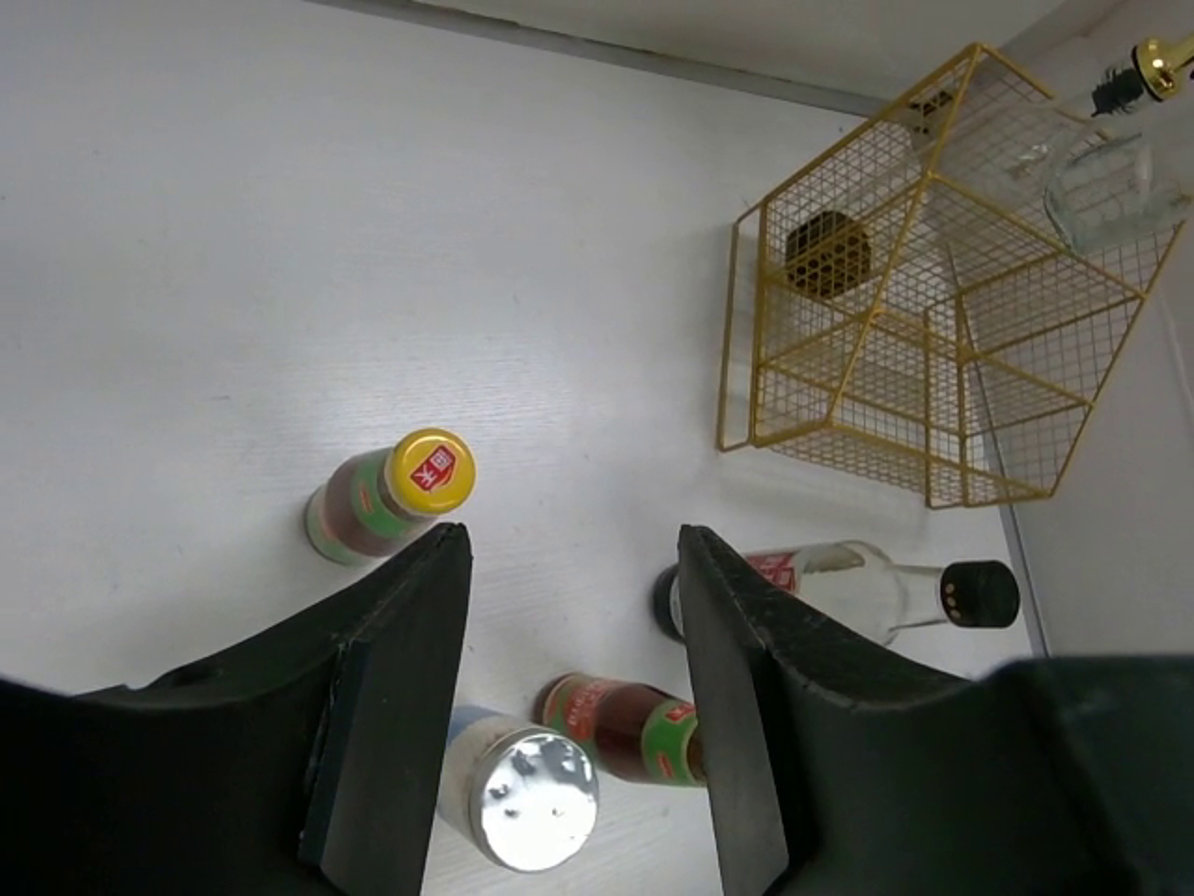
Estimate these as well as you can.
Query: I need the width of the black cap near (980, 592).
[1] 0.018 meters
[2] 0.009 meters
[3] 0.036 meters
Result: 3
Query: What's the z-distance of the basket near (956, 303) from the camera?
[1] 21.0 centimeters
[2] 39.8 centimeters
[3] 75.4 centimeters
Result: 3
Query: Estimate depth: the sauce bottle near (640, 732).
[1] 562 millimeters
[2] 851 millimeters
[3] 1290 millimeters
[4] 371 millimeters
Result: 4
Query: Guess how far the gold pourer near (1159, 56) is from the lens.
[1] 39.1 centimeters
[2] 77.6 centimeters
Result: 1
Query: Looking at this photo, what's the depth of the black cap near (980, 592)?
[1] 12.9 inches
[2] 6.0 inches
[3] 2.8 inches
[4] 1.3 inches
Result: 1
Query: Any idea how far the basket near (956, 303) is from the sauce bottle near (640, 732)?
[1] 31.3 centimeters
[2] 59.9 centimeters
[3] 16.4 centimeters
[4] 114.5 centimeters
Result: 2
